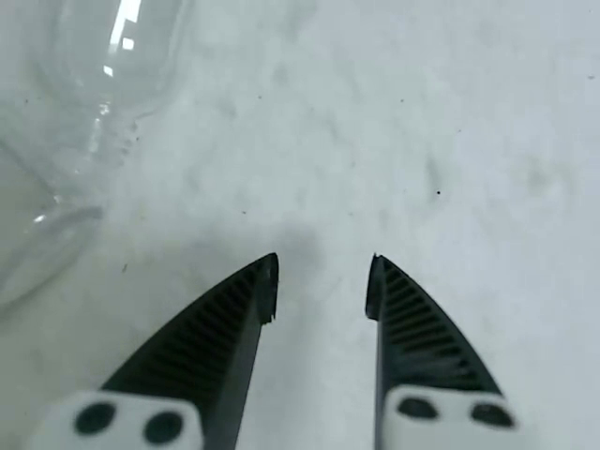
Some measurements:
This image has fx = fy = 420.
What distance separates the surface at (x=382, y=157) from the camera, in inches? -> 6.1 inches
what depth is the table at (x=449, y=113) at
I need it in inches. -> 6.3 inches
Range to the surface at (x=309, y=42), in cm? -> 15.6 centimeters
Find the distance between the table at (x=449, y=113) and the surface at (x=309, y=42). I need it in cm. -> 5.9 centimeters
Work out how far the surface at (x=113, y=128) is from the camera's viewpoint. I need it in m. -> 0.142 meters
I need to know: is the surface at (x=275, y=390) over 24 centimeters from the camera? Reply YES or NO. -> NO
